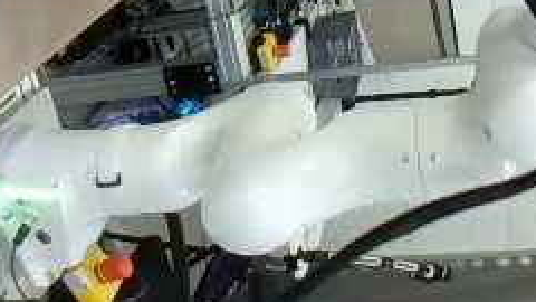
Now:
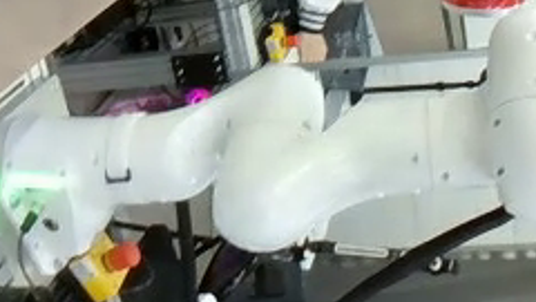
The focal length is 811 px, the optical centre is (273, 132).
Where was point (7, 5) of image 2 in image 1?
out of view
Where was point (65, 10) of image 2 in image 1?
[56, 21]
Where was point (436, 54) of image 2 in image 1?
[428, 62]
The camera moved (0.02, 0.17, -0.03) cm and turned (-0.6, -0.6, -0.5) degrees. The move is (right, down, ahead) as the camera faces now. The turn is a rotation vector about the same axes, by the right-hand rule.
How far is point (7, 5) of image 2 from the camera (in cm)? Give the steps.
In image 1: out of view, so can't triangulate
Estimated depth ≈ 79.3 cm
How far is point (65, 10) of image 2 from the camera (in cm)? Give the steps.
In image 1: (56, 21)
Lens distortion: too large to triangulate
Estimated depth ≈ 91.1 cm
